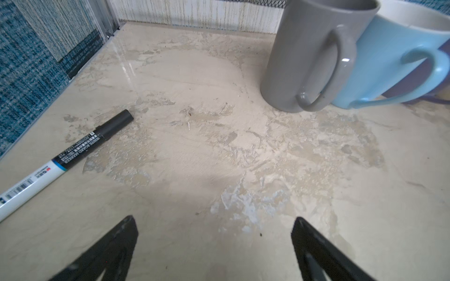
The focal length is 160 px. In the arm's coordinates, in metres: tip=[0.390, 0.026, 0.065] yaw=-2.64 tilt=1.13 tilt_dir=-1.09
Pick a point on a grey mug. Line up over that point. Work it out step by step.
Grey mug: pixel (304, 61)
Going straight down, the gripper lands at: (212, 239)
Offset right in the picture: about 0.096 m
Offset up in the picture: about 0.141 m
Picture right, in the arm's axes = (cos(yaw), sin(yaw)) = (cos(-2.64), sin(-2.64)) = (-0.877, -0.481)
Picture up, in the arm's axes = (-sin(yaw), cos(yaw)) = (0.481, -0.877)
Move = offset right * picture right + offset up * picture up = 0.096 * (-0.877, -0.481) + 0.141 * (0.481, -0.877) = (-0.016, -0.170) m
New position = tip + move = (0.390, 0.026) + (-0.016, -0.170) = (0.374, -0.144) m
Length of the move = sqrt((-0.016)^2 + (-0.170)^2) = 0.171 m
Lined up before moving (within 0.02 m)? 0.171 >= 0.02, so no
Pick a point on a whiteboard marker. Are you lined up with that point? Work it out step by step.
Whiteboard marker: pixel (73, 150)
Going straight down, the gripper lands at: (212, 239)
Offset right in the picture: about -0.139 m
Offset up in the picture: about 0.071 m
Picture right, in the arm's axes = (cos(yaw), sin(yaw)) = (cos(-2.64), sin(-2.64)) = (-0.877, -0.481)
Picture up, in the arm's axes = (-sin(yaw), cos(yaw)) = (0.481, -0.877)
Move = offset right * picture right + offset up * picture up = -0.139 * (-0.877, -0.481) + 0.071 * (0.481, -0.877) = (0.156, 0.005) m
New position = tip + move = (0.390, 0.026) + (0.156, 0.005) = (0.546, 0.031) m
Length of the move = sqrt(0.156^2 + 0.005^2) = 0.156 m
Lined up (within 0.02 m)? 0.156 >= 0.02, so no
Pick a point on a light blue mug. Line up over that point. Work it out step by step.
Light blue mug: pixel (389, 55)
Going straight down, the gripper lands at: (212, 239)
Offset right in the picture: about 0.180 m
Offset up in the picture: about 0.140 m
Picture right, in the arm's axes = (cos(yaw), sin(yaw)) = (cos(-2.64), sin(-2.64)) = (-0.877, -0.481)
Picture up, in the arm's axes = (-sin(yaw), cos(yaw)) = (0.481, -0.877)
Move = offset right * picture right + offset up * picture up = 0.180 * (-0.877, -0.481) + 0.140 * (0.481, -0.877) = (-0.091, -0.209) m
New position = tip + move = (0.390, 0.026) + (-0.091, -0.209) = (0.299, -0.183) m
Length of the move = sqrt((-0.091)^2 + (-0.209)^2) = 0.228 m
Lined up before moving (within 0.02 m)? 0.228 >= 0.02, so no
